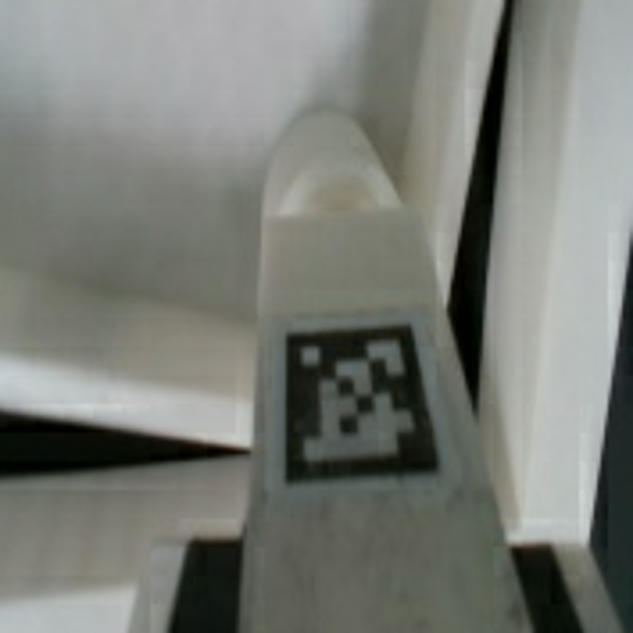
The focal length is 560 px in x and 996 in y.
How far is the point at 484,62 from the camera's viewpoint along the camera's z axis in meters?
0.145

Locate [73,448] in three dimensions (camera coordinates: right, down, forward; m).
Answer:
(-0.064, 0.020, 0.152)

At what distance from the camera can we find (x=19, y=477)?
151mm

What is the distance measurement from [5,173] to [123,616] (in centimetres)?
6.5

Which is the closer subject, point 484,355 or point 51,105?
point 51,105

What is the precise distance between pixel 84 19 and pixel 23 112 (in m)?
0.019

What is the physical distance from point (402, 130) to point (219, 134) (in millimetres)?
47

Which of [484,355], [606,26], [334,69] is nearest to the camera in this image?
[606,26]

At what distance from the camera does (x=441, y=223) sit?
15.3 cm

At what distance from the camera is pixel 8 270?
14.0 centimetres

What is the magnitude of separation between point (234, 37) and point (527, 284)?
79mm

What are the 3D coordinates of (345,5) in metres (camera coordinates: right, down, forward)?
(0.007, -0.043, 0.137)

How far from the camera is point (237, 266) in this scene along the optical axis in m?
0.148

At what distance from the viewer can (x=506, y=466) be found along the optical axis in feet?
0.493

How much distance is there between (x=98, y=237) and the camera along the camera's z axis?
0.463ft

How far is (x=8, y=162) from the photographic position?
0.135m

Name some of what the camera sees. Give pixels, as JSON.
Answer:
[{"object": "leg", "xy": [355, 427]}]

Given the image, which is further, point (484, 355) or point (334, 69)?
point (484, 355)
